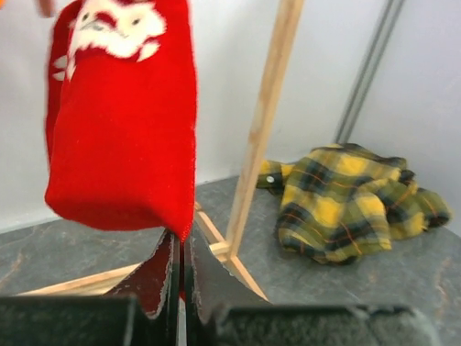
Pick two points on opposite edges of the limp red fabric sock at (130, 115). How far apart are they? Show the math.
Physical span ≈ 10.6 cm
Endpoints: (116, 229), (145, 2)
Span in the image = sqrt((145 - 116)^2 + (229 - 2)^2) = 229 px
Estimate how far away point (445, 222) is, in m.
0.674
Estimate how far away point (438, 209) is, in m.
0.666
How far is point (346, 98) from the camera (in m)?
0.878
